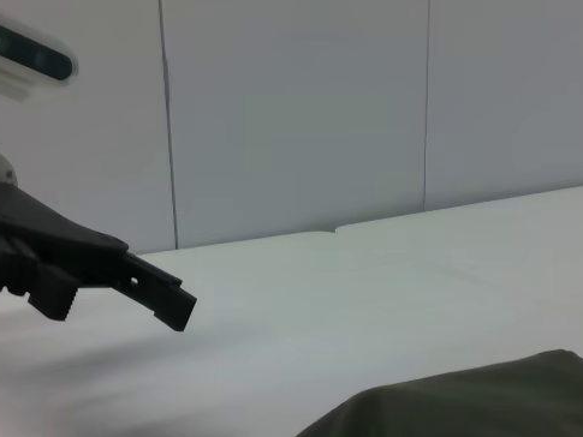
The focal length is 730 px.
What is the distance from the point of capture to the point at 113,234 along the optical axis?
861mm

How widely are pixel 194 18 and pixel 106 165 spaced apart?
0.20 meters

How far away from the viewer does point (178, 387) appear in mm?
505

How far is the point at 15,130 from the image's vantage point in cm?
79.0

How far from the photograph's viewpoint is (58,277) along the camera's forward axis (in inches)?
15.89

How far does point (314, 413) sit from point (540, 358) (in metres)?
0.14

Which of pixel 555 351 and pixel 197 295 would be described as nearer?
pixel 555 351

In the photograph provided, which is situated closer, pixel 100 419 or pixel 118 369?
pixel 100 419

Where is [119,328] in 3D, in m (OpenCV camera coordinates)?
(-0.149, 0.096, 0.630)

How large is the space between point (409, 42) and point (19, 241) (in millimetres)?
705

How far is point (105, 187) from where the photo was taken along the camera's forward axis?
0.85 m

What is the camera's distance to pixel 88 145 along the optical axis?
0.83 metres

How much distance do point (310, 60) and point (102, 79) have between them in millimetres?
268

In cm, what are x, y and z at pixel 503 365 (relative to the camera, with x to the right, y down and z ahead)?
(12.6, 8.8, 43.8)

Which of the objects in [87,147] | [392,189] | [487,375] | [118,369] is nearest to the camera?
[487,375]

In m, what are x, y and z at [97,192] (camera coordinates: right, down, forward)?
(-0.225, -0.030, 0.843)

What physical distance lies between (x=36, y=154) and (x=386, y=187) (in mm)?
479

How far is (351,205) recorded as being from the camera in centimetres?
101.7

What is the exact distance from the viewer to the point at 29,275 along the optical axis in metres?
0.41

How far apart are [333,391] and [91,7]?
0.53 metres

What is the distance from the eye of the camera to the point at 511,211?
1.05m

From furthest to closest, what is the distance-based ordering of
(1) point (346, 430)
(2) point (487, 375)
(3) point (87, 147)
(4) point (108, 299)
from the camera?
(3) point (87, 147)
(4) point (108, 299)
(2) point (487, 375)
(1) point (346, 430)

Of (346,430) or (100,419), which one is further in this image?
(100,419)
